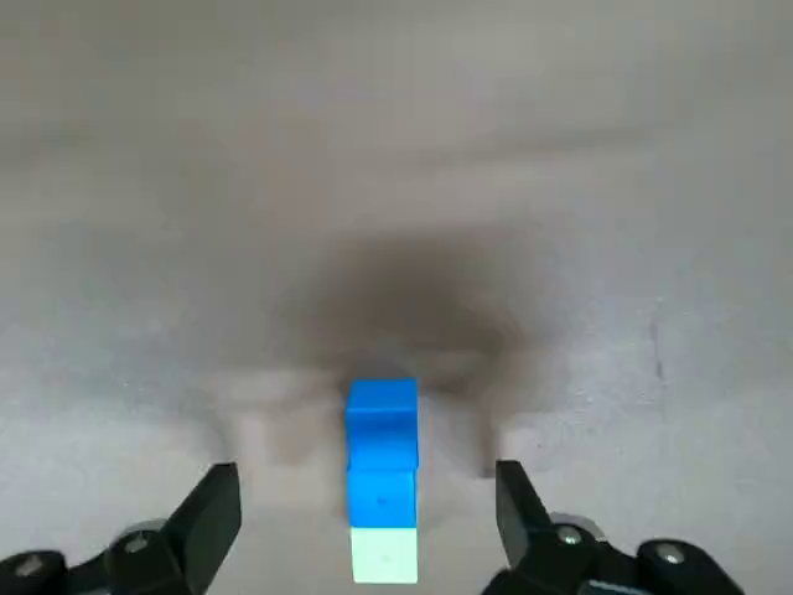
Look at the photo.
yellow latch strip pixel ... Not visible.
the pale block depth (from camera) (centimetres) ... 13.7
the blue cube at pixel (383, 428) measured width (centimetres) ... 1.9
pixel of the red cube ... No red cube visible.
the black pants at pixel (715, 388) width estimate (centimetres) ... Not in this picture.
